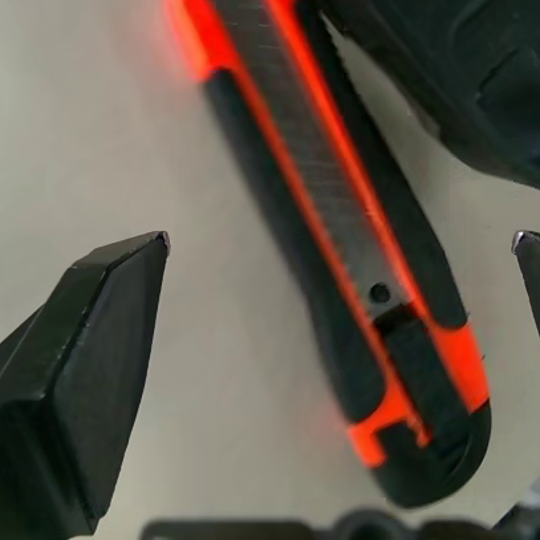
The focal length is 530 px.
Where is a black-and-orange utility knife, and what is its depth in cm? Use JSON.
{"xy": [352, 231], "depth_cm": 11.8}
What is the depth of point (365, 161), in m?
0.117
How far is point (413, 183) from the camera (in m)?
0.129
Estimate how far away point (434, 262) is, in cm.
12.1
